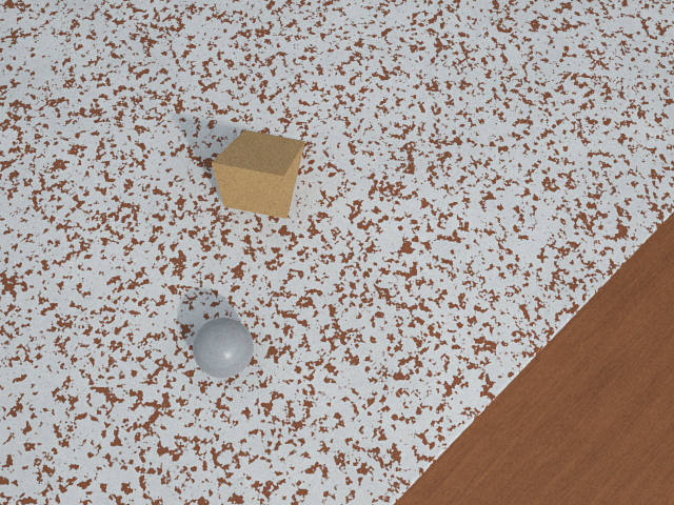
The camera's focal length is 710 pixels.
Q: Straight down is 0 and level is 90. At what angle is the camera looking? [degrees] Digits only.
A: 20
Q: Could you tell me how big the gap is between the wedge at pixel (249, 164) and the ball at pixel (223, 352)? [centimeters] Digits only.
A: 9.2
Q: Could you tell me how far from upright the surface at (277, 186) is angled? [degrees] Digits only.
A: 0
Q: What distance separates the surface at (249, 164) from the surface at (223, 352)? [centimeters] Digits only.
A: 13.2
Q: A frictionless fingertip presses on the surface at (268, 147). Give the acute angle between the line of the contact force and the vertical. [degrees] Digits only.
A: 48
